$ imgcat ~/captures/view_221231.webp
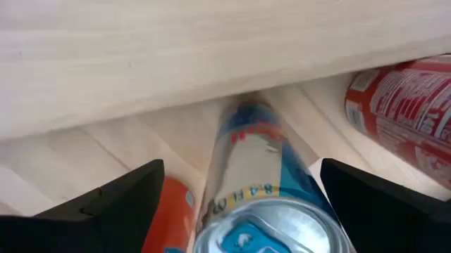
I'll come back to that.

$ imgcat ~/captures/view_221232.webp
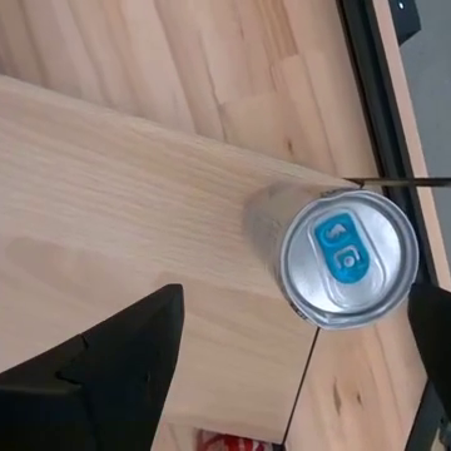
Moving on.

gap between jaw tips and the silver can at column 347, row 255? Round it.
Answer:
approx. 2 inches
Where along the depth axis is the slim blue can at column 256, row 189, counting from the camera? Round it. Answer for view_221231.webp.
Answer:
approx. 3 inches
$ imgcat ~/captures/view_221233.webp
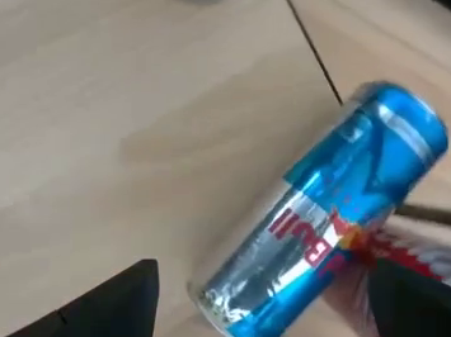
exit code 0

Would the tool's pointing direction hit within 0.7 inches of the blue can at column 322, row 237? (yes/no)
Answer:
no
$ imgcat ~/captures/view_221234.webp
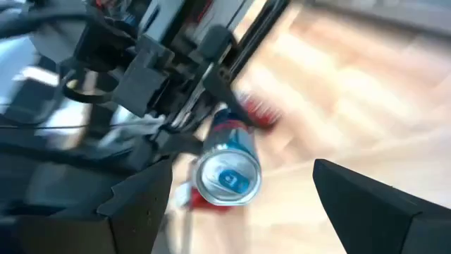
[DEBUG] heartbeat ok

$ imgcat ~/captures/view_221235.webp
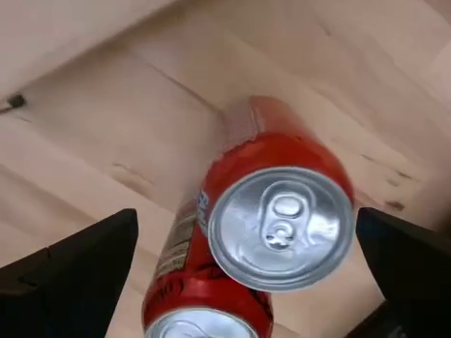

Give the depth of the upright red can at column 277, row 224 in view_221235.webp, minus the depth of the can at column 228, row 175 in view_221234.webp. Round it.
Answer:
-3 inches
